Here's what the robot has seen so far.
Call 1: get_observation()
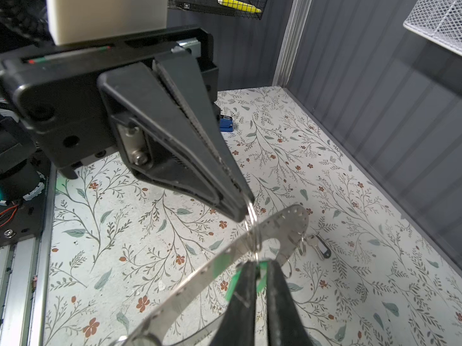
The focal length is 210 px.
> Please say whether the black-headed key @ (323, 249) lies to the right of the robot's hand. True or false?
True
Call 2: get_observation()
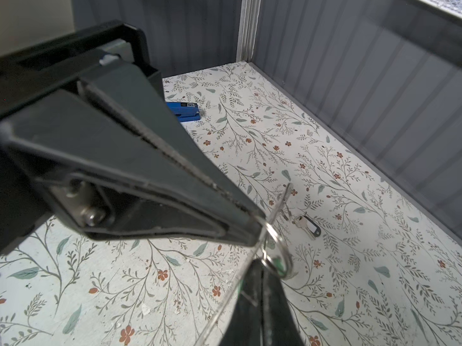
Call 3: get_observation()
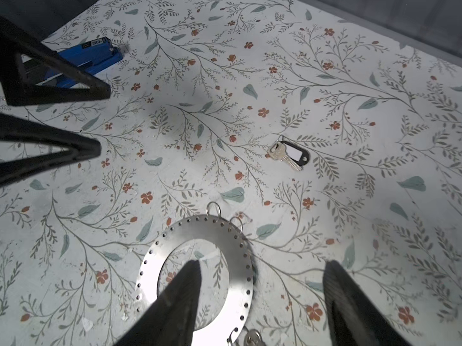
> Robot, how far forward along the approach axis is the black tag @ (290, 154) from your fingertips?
~199 millimetres
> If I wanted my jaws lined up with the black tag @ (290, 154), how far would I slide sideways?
Right 42 millimetres
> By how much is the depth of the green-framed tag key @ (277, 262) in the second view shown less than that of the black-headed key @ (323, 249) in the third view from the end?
354 millimetres
